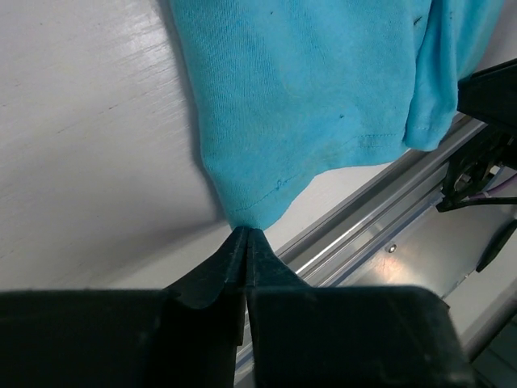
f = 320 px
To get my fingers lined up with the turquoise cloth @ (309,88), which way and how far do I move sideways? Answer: right: 2.7 cm
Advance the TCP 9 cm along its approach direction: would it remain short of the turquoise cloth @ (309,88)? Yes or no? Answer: no
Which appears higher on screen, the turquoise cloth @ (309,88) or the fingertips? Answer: the turquoise cloth @ (309,88)
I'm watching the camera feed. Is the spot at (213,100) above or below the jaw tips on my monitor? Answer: above
